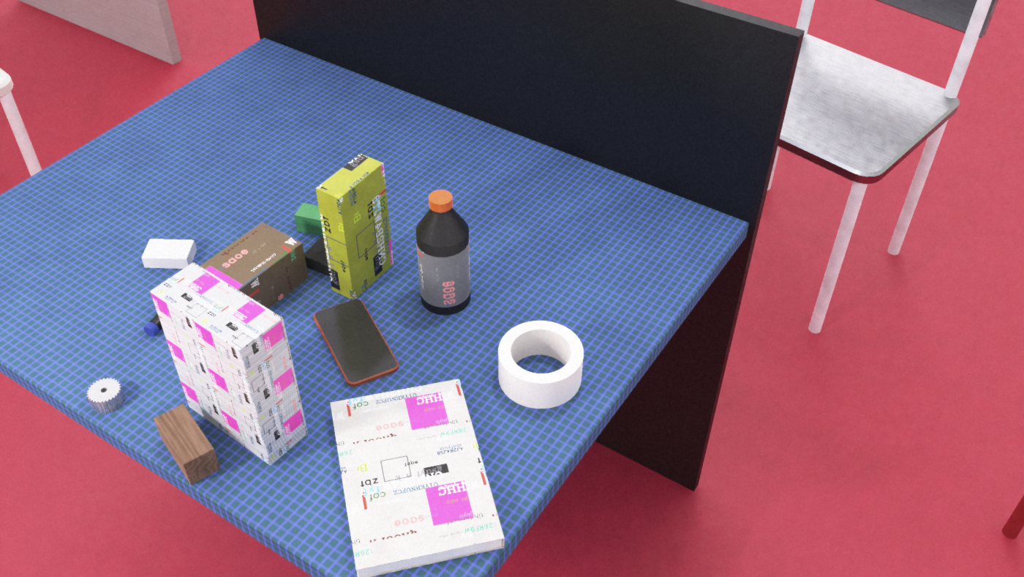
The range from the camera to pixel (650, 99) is 1.5 meters.
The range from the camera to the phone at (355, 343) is 1.3 meters.
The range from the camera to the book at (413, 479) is 1.1 meters.
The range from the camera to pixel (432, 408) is 1.2 meters.
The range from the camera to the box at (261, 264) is 1.3 meters.
